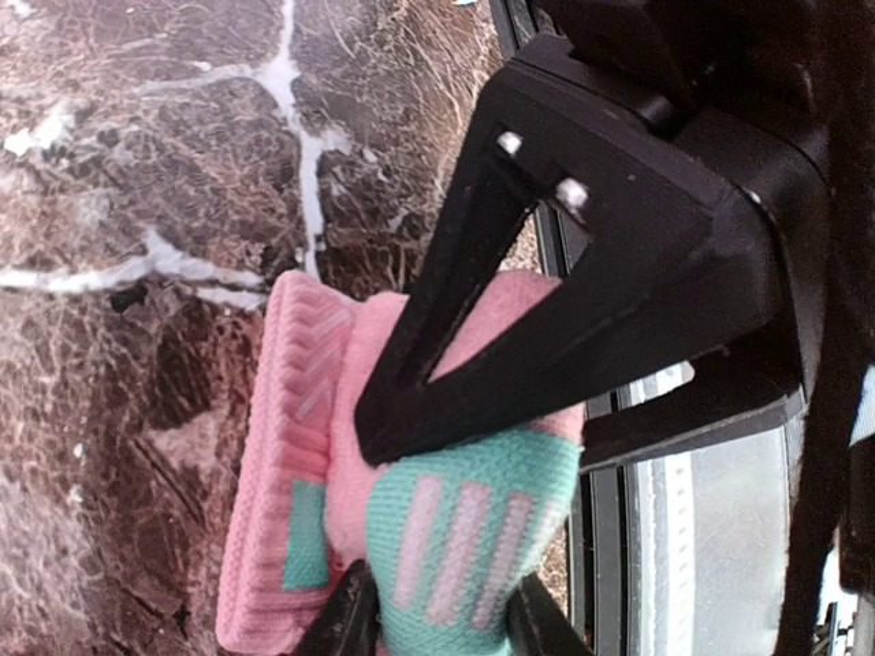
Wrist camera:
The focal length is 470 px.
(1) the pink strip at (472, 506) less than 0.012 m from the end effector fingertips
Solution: no
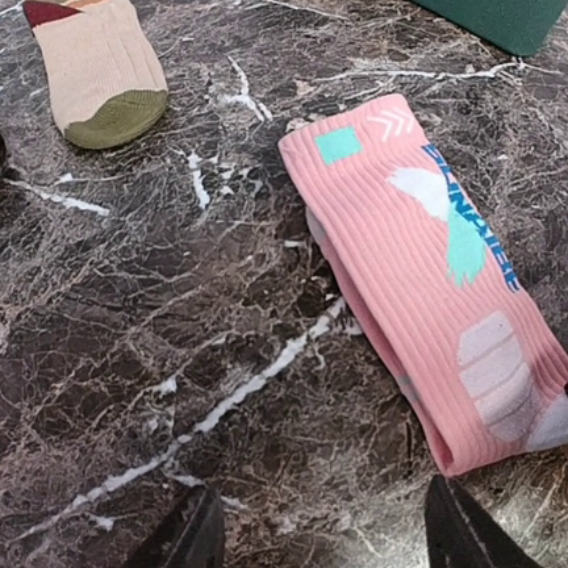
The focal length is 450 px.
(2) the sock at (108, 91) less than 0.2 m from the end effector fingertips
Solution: no
